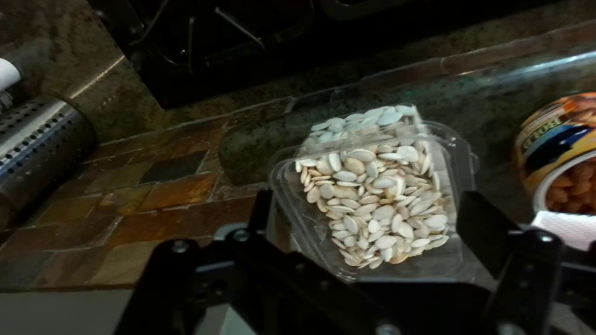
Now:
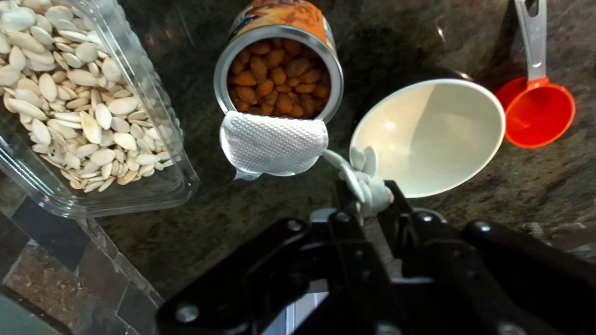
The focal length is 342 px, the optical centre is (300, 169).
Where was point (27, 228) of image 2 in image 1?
hidden
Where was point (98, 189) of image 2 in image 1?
[370, 266]
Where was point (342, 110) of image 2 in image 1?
out of view
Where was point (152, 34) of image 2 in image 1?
hidden
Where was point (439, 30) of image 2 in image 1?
out of view
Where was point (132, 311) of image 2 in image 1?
out of view
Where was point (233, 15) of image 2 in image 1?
[527, 112]
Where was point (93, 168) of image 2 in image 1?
[373, 250]
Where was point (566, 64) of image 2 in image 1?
out of view
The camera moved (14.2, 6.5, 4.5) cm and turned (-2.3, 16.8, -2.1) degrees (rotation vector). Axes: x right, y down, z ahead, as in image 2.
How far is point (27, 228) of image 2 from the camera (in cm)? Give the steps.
Same point in image 1: hidden, so can't triangulate
Estimated depth: about 32.3 cm
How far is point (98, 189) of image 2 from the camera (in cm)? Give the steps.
Same point in image 1: (370, 266)
Lens distortion: small
Without the rotation = (370, 266) rotated by (2.3, -16.8, 2.1) degrees = (265, 251)
Parallax in x = 265 - 98 = 167 px
Pixels from centre = 265 - 300 = -35 px
Depth = (focal length * move right - pixels from centre * move ahead) / parallax = (342 * 14.2 - (-35) * 4.5) / 167 = (4856.4 - (-157.5)) / 167 = 5013.9 / 167 = 30.0 cm
